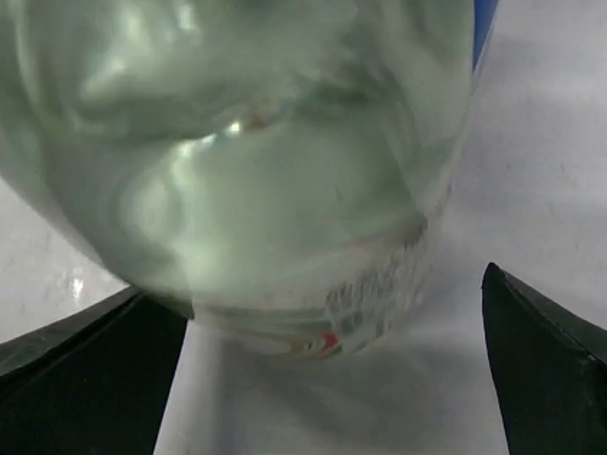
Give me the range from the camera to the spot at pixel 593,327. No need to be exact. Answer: 98 millimeters
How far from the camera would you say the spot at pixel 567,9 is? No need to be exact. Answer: 187 millimeters
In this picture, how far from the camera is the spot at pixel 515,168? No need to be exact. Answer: 170 millimeters
